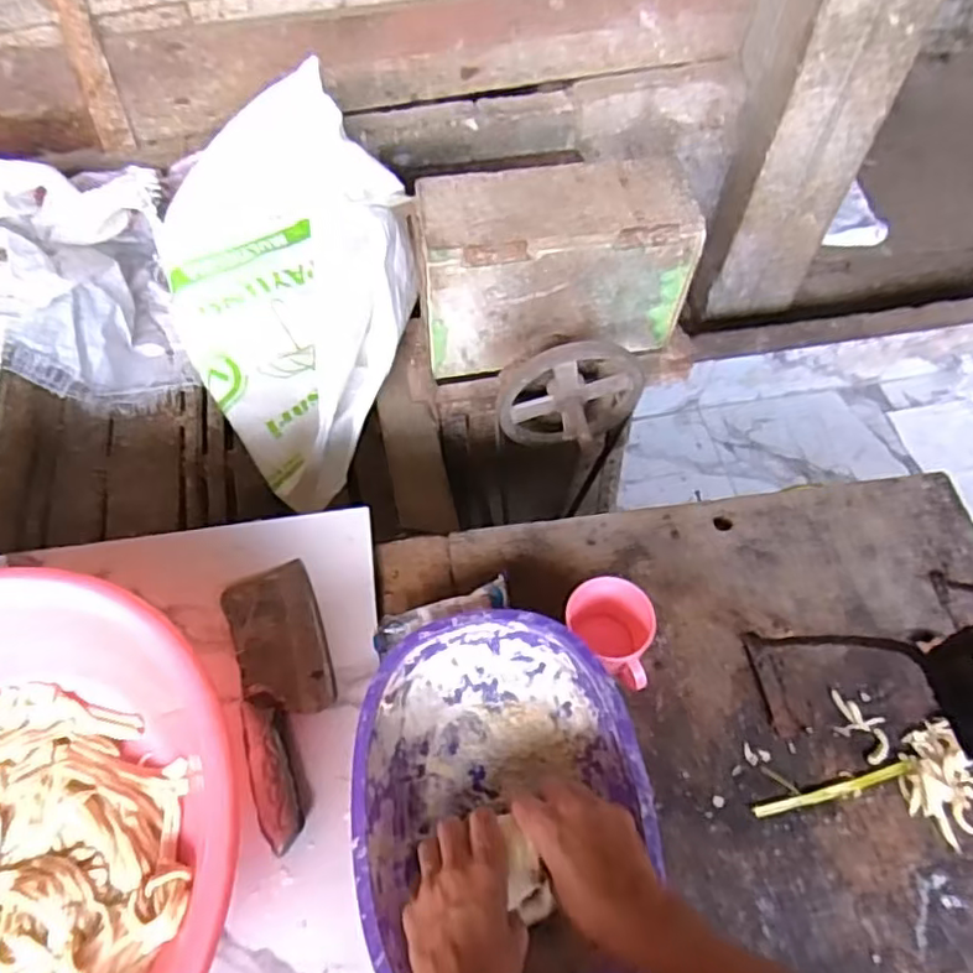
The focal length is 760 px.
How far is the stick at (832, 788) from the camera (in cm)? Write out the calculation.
Opposite edges: (755, 815), (912, 766)
Actual size ≈ 13.8 cm
Size in pixels = √((912 − 755)² + (815 − 766)²) = 164 px
Distance from the camera = focal length × actual size ÷ size in pixels = 760 × 13.8 ÷ 164 = 64.0 cm
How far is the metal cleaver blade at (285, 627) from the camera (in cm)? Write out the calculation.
Opposite edges: (262, 571), (300, 713)
Actual size ≈ 13.3 cm
Size in pixels = √((300 − 262)² + (713 − 571)²) = 147 px
Distance from the camera = focal length × actual size ÷ size in pixels = 760 × 13.3 ÷ 147 = 68.8 cm
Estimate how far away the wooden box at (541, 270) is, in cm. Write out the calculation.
Opposite edges: (415, 239), (705, 239)
Actual size ≈ 39.2 cm
Size in pixels = 705 − 415 = 290 px
Distance from the camera = focal length × actual size ÷ size in pixels = 760 × 39.2 ÷ 290 = 102.7 cm
